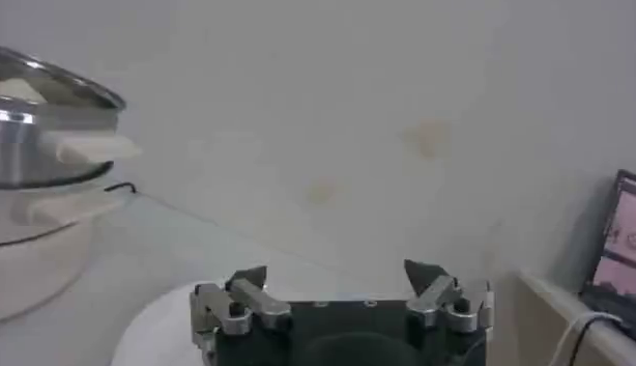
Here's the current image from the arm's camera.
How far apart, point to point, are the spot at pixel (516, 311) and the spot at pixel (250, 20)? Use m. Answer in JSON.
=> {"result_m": 0.742}
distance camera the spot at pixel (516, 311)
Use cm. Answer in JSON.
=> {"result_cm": 65.7}
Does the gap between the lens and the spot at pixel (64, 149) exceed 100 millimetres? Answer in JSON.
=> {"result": true}
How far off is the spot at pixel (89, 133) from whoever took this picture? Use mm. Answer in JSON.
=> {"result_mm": 312}
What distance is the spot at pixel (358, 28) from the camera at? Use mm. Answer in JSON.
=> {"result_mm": 590}
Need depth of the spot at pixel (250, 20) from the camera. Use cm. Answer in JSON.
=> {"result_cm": 60.8}
